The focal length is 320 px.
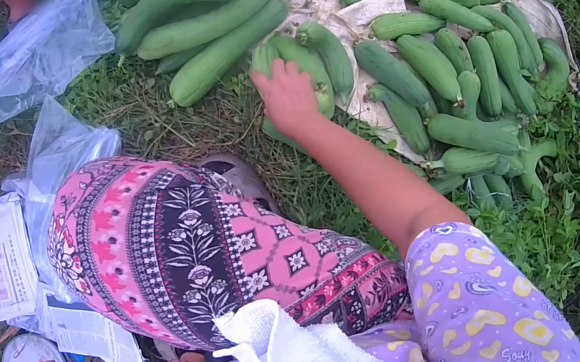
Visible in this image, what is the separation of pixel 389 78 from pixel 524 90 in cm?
31.5

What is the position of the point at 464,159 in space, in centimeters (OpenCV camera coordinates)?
(32.2, -4.8, 53.2)

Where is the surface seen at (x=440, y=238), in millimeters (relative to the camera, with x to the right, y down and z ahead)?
(132, 47, 254)

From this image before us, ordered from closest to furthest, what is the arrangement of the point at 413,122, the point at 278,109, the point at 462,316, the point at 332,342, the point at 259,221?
1. the point at 462,316
2. the point at 332,342
3. the point at 259,221
4. the point at 278,109
5. the point at 413,122

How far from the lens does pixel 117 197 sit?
189 millimetres

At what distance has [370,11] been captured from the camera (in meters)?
0.569

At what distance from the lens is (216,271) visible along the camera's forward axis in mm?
210

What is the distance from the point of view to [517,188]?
666 mm

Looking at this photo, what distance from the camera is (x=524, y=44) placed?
510 millimetres

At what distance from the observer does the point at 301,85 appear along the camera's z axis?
462mm

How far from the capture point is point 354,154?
1.252 ft

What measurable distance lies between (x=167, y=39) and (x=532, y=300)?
1.973 ft

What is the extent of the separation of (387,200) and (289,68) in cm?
26.9

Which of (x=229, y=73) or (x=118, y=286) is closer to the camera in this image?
(x=118, y=286)

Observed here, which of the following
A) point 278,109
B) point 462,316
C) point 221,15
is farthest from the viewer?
point 221,15

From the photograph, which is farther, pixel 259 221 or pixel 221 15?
pixel 221 15

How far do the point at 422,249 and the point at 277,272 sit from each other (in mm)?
128

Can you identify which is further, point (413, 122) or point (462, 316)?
point (413, 122)

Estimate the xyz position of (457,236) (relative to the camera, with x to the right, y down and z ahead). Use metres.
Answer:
(0.145, 0.045, 0.247)

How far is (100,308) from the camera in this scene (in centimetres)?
18.1

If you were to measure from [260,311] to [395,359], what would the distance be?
0.101 meters

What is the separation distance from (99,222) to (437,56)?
581mm

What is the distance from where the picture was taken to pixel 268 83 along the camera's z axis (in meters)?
0.474
